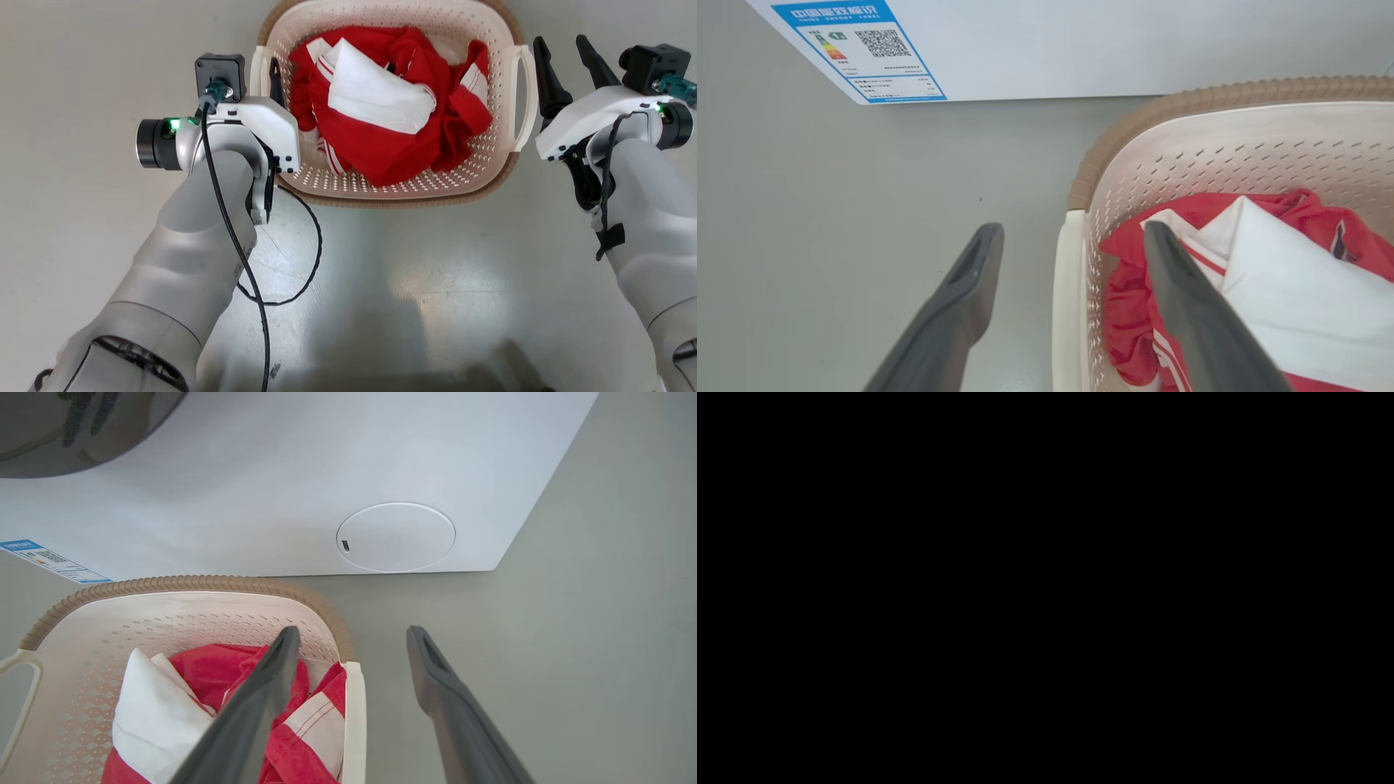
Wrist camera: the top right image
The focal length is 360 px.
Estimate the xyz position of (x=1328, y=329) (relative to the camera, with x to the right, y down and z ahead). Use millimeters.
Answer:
(133, 63, 153)

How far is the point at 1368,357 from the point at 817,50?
0.343 m

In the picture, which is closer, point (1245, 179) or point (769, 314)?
point (1245, 179)

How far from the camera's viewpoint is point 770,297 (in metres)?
0.290

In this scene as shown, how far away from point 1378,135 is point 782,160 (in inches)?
16.71

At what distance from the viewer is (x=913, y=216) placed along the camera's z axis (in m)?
0.291

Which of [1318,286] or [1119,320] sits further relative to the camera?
[1119,320]

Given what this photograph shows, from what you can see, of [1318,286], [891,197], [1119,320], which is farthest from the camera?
[891,197]

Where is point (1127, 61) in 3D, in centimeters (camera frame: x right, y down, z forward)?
(5.3, -8.9, 22.4)

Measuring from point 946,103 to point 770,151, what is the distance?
0.497ft

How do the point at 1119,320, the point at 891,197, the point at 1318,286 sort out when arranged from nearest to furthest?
the point at 1318,286 < the point at 1119,320 < the point at 891,197

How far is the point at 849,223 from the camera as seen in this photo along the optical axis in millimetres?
296

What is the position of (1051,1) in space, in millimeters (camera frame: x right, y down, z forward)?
(3, -103, 181)

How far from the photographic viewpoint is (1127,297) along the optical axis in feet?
0.699

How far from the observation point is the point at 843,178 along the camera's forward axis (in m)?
0.303

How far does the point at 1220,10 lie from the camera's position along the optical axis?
0.581 feet

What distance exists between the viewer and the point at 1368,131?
0.545 feet

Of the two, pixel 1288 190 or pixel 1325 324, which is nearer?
pixel 1325 324

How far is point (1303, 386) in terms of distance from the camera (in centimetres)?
15.4

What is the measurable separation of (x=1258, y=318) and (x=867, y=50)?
0.269 meters

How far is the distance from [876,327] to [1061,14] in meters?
0.253

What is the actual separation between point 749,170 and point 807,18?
0.178 m

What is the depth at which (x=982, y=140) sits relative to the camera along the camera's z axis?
0.978ft
